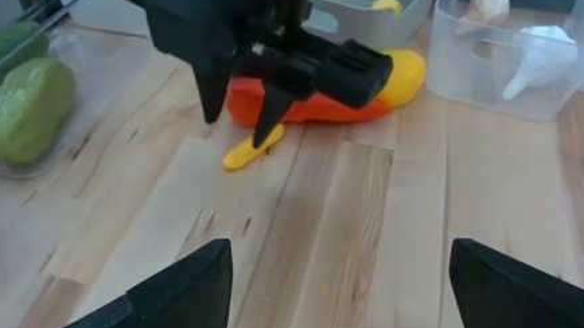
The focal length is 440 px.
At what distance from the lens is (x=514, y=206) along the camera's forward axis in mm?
324

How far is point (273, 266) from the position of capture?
11.40 inches

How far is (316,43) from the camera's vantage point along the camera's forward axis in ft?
0.875

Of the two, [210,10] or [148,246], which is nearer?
[210,10]

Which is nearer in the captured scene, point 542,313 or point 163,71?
point 542,313

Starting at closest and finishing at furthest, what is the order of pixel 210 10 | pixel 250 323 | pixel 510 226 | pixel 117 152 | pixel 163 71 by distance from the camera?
pixel 210 10, pixel 250 323, pixel 510 226, pixel 117 152, pixel 163 71

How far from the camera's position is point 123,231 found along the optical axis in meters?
0.310

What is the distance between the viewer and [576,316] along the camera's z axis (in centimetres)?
6.4

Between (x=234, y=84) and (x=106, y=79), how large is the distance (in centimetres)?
15.2

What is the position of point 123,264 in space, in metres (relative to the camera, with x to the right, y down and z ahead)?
(-0.113, 0.067, 0.291)

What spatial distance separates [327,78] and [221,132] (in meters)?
0.160

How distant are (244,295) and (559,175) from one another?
0.875ft

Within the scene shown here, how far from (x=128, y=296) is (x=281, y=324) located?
202mm

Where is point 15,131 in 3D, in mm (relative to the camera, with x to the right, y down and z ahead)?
(-207, -24, 329)

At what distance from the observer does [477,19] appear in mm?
475

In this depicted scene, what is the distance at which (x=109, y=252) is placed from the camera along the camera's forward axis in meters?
0.298

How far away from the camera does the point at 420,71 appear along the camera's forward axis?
391 mm

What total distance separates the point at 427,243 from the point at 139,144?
247mm

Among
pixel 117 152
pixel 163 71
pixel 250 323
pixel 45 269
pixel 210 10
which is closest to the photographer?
pixel 210 10

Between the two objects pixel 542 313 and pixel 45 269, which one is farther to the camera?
pixel 45 269

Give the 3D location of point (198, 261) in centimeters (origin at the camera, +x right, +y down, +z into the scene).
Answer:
(-2.0, 2.0, 9.1)

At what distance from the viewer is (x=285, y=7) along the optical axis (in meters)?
0.247

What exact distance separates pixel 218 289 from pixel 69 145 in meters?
0.333
